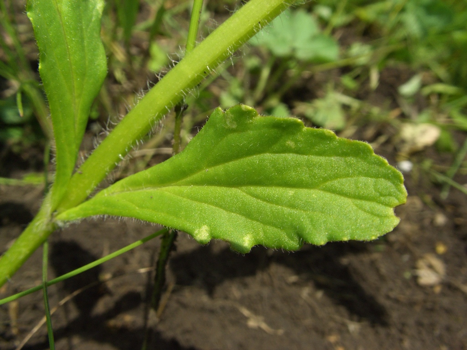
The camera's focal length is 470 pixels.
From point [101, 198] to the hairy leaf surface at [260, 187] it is 1 inch.
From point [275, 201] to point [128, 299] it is 2 inches.
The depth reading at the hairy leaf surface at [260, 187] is 3 inches.
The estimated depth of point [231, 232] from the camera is 3 inches.
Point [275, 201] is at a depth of 3 inches.
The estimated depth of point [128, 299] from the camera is 4 inches.
